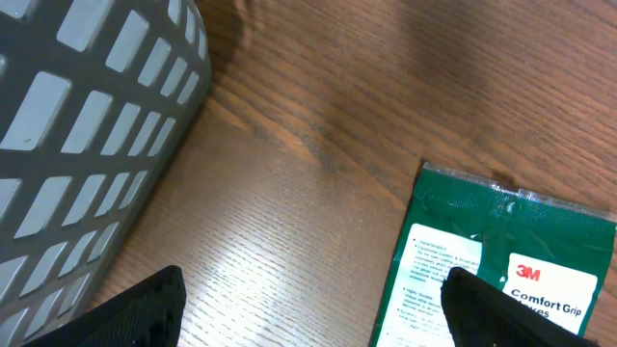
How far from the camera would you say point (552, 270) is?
0.688 feet

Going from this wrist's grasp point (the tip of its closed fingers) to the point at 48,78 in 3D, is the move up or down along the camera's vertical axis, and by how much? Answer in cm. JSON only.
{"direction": "up", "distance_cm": 6.4}

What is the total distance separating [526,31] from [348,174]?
0.560 ft

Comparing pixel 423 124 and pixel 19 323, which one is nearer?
pixel 19 323

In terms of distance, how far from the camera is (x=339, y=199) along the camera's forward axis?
0.233m

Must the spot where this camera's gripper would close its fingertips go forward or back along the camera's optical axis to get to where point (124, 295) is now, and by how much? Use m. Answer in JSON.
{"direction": "back", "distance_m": 0.022}

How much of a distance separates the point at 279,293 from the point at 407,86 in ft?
0.597

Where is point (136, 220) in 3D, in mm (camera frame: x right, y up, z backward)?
(-134, -35, -239)

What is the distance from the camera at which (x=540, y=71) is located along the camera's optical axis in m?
0.229

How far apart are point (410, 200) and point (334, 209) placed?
0.056 meters

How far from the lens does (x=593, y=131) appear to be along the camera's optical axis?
226mm

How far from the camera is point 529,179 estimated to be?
0.747ft

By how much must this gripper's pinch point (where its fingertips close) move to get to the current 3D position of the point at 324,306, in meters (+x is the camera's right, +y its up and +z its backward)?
(0.011, -0.065, -0.136)

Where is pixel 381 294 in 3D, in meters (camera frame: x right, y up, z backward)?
(0.052, -0.089, -0.230)

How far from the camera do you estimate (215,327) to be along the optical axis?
9.25 inches

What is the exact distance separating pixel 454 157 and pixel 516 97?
0.064m

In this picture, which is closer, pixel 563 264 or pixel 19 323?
pixel 19 323

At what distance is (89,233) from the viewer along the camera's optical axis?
166 millimetres

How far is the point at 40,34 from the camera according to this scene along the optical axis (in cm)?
8.9

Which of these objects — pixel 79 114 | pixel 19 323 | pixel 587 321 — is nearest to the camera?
pixel 79 114

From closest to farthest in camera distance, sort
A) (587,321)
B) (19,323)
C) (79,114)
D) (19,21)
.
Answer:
(19,21) < (79,114) < (19,323) < (587,321)

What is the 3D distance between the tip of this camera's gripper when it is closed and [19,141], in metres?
0.101

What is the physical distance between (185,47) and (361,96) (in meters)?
0.125

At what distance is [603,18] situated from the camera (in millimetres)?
228

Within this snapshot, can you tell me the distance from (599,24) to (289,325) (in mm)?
318

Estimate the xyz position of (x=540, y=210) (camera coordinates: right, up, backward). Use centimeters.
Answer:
(15.9, -2.5, -21.5)

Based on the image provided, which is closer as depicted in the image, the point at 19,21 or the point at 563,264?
the point at 19,21
